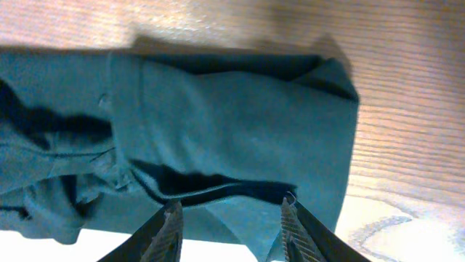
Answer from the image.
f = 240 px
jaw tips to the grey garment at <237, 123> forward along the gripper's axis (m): 0.065
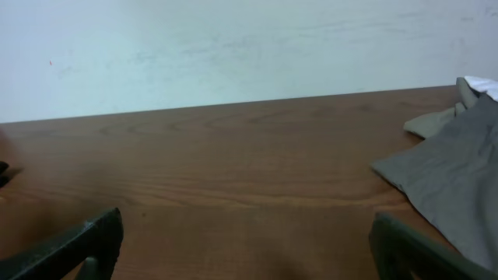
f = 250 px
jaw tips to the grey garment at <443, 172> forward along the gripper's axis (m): 0.196
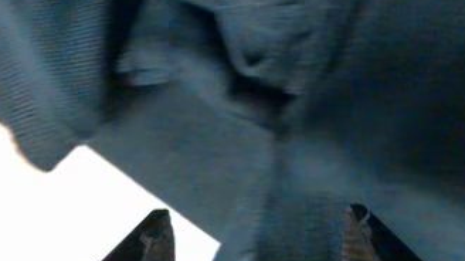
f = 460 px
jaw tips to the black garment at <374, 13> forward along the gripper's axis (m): 0.032
